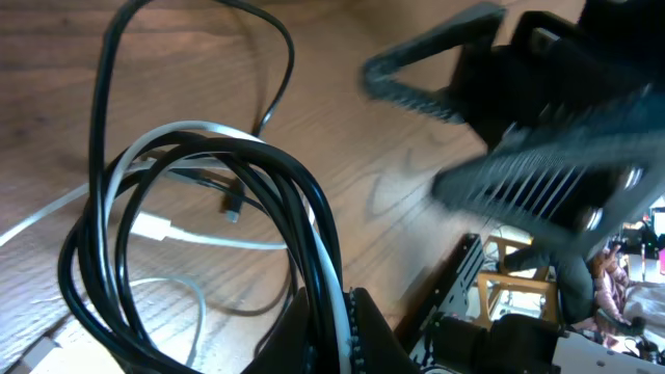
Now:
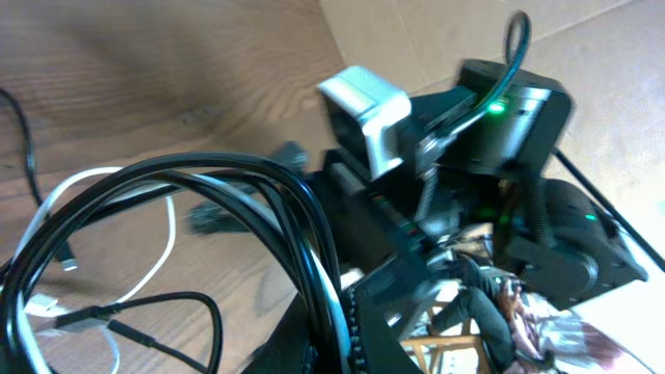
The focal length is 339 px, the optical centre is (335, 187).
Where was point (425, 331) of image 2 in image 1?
[494, 268]
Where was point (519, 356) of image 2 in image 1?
[599, 315]
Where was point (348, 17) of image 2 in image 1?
out of view
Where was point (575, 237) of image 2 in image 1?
moved
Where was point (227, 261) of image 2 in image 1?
[343, 154]
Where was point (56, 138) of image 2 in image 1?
out of view
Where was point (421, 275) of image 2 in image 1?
moved
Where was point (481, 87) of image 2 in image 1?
out of view
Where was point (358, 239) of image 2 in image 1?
moved
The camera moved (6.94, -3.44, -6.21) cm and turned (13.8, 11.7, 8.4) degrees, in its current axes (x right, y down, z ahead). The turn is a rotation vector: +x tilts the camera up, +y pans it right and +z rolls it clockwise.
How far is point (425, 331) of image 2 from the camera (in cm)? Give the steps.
In image 1: (494, 268)
Lens distortion: small
With the camera's turn undone = (494, 268) rotated by (-13.8, -11.7, -8.4) degrees = (441, 331)
Parallax in x = 441 - 425 = 16 px
Pixels from centre = 441 - 335 = 106 px
Depth = (focal length * move right - pixels from centre * move ahead) / parallax = (339 * 6.94 - 106 * (-6.21)) / 16 = (2352.66 - (-658.26)) / 16 = 3010.92 / 16 = 188.2 cm
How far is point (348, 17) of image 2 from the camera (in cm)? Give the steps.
In image 1: out of view, so can't triangulate
Depth by eye: about 80.8 cm
